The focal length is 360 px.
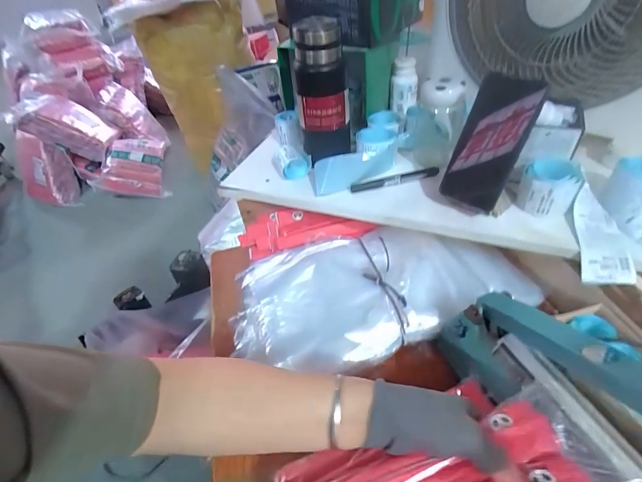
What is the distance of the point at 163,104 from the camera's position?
94.06 inches

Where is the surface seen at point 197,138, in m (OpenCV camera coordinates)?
(-0.551, -0.456, 1.597)

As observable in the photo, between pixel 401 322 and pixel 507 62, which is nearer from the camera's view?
pixel 401 322

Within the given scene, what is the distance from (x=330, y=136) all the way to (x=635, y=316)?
1.733ft

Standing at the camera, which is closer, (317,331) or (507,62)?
(317,331)

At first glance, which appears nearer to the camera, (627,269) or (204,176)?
(627,269)

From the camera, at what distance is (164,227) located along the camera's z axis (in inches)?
70.69

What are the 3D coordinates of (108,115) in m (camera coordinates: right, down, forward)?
(-1.036, -0.609, 1.750)

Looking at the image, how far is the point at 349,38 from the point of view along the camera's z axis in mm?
564

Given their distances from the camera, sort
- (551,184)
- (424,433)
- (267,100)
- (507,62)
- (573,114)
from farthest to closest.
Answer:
(267,100)
(507,62)
(573,114)
(551,184)
(424,433)

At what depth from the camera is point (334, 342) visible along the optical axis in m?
0.475

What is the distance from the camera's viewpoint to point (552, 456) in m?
0.286

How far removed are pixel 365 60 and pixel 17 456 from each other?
0.623m

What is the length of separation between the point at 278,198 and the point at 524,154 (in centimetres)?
36.4

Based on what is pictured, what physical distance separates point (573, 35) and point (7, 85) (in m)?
2.474

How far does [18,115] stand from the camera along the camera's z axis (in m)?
1.565

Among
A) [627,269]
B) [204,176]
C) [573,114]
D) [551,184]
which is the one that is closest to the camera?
[627,269]

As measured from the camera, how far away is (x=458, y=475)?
0.284 m

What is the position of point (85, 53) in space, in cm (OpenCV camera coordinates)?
(-119.6, -95.0, 182.4)

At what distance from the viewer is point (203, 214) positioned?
1.665 metres

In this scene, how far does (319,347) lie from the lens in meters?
0.473

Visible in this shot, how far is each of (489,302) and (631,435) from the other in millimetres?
169

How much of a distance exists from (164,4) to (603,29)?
1.191 m
